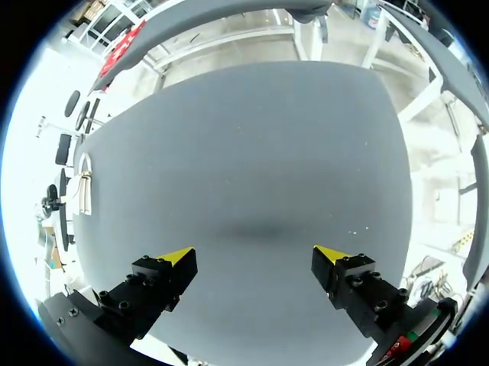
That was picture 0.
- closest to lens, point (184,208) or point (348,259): point (348,259)
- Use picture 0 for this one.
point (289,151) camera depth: 9 inches
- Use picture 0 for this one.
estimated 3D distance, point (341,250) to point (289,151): 6 inches
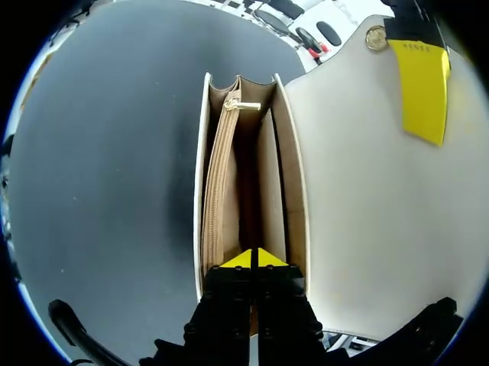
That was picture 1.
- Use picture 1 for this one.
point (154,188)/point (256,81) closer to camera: point (154,188)
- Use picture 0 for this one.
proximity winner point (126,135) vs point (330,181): point (330,181)
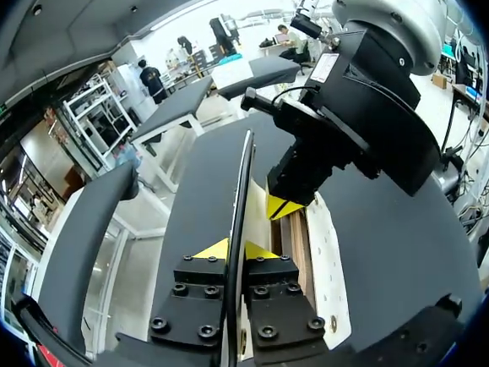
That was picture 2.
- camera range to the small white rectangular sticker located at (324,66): 4 inches
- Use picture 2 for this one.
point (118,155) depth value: 101 inches
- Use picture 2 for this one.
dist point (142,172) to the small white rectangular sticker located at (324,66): 124 inches
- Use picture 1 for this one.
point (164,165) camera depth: 7 inches
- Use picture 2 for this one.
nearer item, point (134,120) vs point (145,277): point (145,277)
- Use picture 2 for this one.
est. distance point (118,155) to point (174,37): 174 inches
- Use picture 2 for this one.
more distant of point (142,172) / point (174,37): point (174,37)
